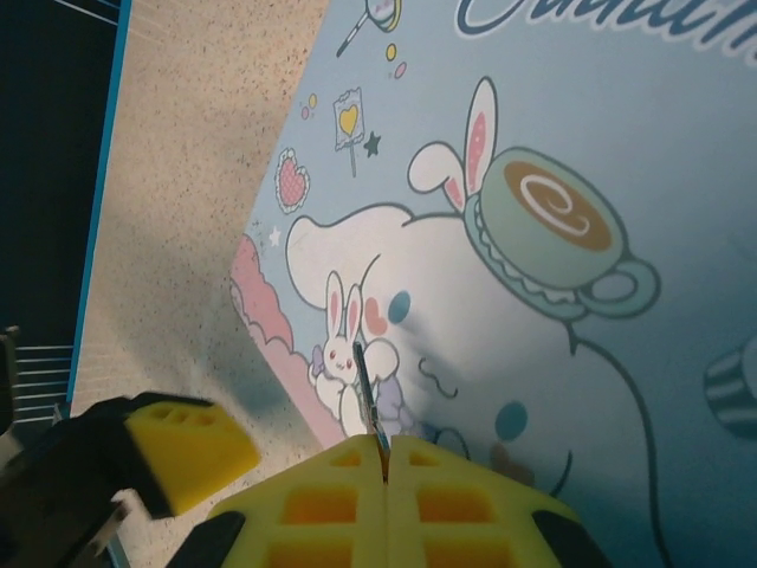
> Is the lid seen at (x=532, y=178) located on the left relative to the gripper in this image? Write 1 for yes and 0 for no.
0
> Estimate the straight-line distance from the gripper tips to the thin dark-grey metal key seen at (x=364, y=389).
1.6 cm
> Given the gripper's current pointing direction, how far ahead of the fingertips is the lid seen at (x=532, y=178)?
1.4 cm
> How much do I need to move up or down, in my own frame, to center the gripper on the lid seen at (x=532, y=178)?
Up 5.3 cm
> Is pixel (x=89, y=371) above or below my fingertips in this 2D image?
Above
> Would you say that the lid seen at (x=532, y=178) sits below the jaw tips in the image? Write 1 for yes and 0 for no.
0
